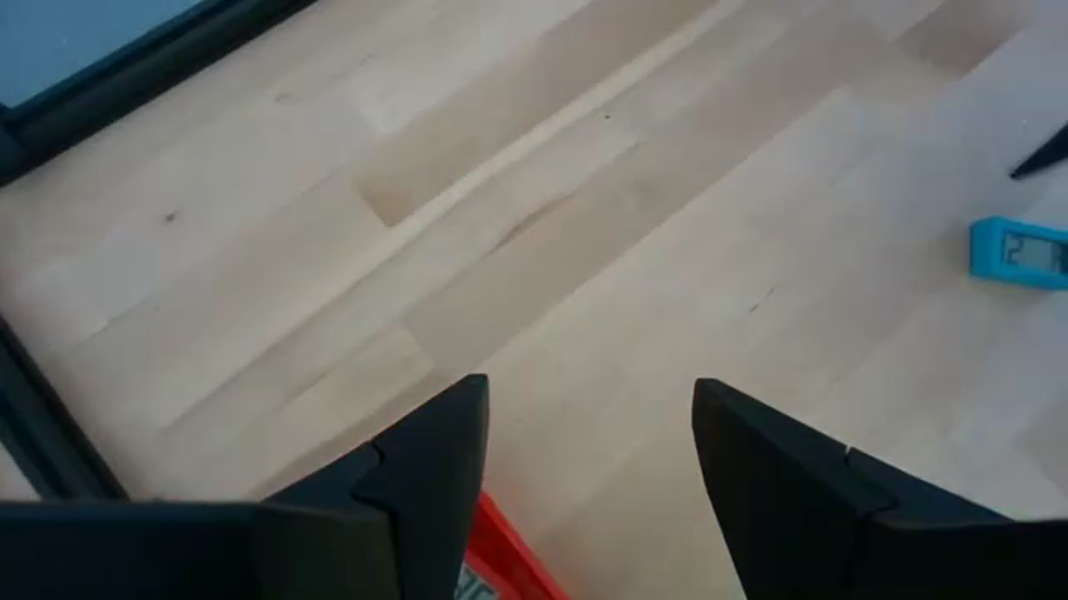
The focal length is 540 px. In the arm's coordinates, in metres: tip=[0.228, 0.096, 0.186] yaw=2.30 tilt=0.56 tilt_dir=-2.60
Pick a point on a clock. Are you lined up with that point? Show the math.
Clock: pixel (1018, 249)
Going straight down, the gripper lands at: (518, 411)
Offset right in the image ≈ 0.311 m
Offset up in the image ≈ 0.099 m
Image right, in the arm's axes = (cos(yaw), sin(yaw)) = (cos(2.30), sin(2.30)) = (-0.666, 0.746)
Image up, in the arm's axes = (-sin(yaw), cos(yaw)) = (-0.746, -0.666)
Move = offset right × image right + offset up × image up = 0.311 × (-0.666, 0.746) + 0.099 × (-0.746, -0.666) = (-0.281, 0.166) m
Target = tip + move = (0.228, 0.096) + (-0.281, 0.166) = (-0.053, 0.262) m
Distance to move = √((-0.281)² + 0.166²) = 0.326 m
Lined up (within 0.02 m)? 0.326 ≥ 0.02, so no
